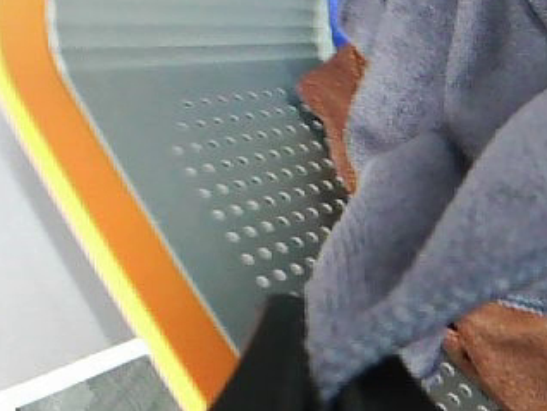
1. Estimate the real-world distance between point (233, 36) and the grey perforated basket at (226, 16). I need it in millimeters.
14 mm
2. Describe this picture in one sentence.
A close-up, tilted view shows grey-blue and brown cloths in a grey container with rows of small holes and an orange and yellow rim.
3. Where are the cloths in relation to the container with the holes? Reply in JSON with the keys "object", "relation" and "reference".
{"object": "cloths", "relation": "in", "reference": "container with holes"}
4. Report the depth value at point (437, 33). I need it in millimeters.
310 mm
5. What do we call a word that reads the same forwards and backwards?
It is called a palindrome.
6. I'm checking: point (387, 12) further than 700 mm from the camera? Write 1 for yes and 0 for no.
0
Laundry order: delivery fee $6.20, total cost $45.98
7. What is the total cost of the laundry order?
$45.98
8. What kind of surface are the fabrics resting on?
They are resting on a grey surface with rows of small round holes.
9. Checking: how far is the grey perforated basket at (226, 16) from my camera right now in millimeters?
409 mm
